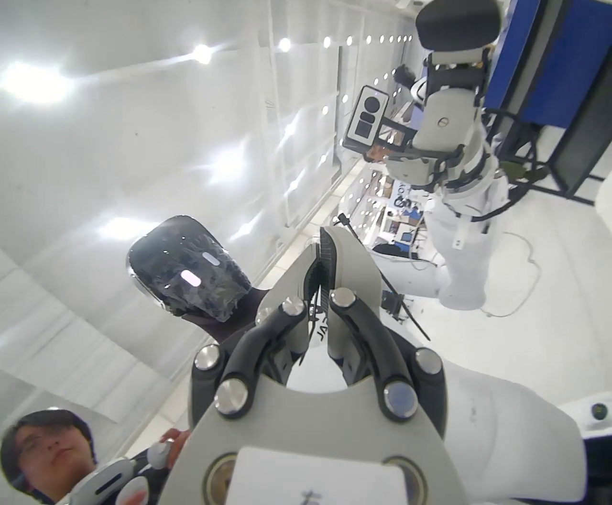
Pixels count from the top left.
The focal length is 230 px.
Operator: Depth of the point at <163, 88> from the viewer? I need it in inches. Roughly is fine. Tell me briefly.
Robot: The point at <163, 88> sits 104 inches from the camera.
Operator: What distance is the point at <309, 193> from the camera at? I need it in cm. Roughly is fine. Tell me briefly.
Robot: From the lens, the point at <309, 193> is about 589 centimeters away.
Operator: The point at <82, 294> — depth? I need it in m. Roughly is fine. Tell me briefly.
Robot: Seen from the camera, the point at <82, 294> lies at a depth of 2.46 meters.
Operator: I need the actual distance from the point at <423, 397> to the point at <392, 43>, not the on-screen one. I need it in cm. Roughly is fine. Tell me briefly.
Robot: The distance separating the point at <423, 397> and the point at <392, 43> is roughly 771 centimeters.
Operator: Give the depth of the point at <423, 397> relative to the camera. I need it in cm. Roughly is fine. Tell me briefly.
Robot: The depth of the point at <423, 397> is 6 centimeters.
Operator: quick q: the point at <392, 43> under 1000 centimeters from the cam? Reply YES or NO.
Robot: YES
